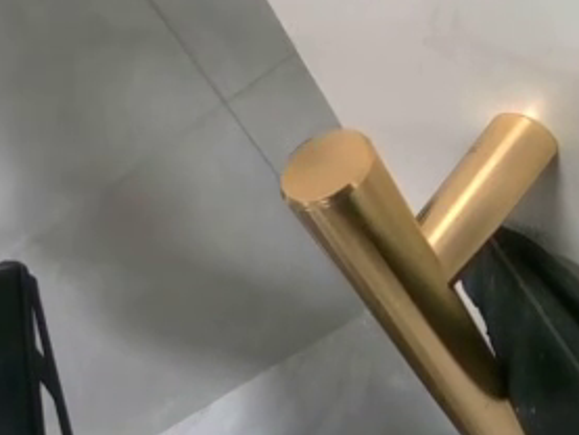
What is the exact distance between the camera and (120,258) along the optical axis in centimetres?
76.5

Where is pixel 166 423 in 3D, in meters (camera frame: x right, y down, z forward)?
(-0.177, 0.300, 0.969)

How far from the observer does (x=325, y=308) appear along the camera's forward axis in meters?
0.902

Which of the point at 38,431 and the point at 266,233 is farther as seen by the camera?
the point at 266,233

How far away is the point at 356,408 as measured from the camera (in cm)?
88.3

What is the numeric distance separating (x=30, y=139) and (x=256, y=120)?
0.737ft

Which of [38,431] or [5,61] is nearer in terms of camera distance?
[38,431]

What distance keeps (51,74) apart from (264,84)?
20.3 cm

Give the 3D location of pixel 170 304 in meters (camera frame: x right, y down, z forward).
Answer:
(-0.146, 0.107, 0.832)

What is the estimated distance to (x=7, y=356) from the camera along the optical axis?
17.72 inches

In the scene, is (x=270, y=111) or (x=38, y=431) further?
(x=270, y=111)

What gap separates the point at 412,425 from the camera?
0.829 meters

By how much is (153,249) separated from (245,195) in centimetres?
12.2

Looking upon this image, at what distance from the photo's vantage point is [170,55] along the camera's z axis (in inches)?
24.96

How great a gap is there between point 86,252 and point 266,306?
245 millimetres

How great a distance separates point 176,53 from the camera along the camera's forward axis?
0.634 metres

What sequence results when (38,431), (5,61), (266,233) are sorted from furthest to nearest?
(266,233)
(5,61)
(38,431)

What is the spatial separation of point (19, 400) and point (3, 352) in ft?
0.157

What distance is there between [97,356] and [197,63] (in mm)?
423

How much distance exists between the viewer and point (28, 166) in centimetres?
65.8

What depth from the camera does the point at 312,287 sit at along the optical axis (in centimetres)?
87.4

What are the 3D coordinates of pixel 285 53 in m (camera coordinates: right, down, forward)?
(-0.007, -0.153, 0.667)

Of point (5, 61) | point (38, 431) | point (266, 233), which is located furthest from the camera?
point (266, 233)
